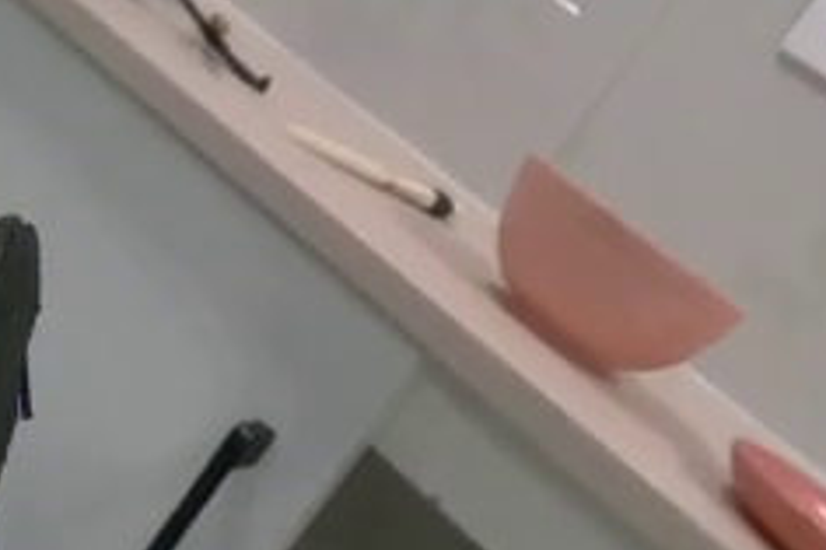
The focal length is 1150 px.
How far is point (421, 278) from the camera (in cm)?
50.4
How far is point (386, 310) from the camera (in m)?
0.490
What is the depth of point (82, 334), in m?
0.561
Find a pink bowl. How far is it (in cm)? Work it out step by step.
Position in the image: (610, 275)
Endpoints: (500, 217), (691, 359)
Span in the image = sqrt((691 - 500)^2 + (359 - 217)^2) = 238 px
True span: about 12.3 cm
Distance from the camera = focal length * true span / span in the image = 1150 * 12.3 / 238 = 59.4 cm
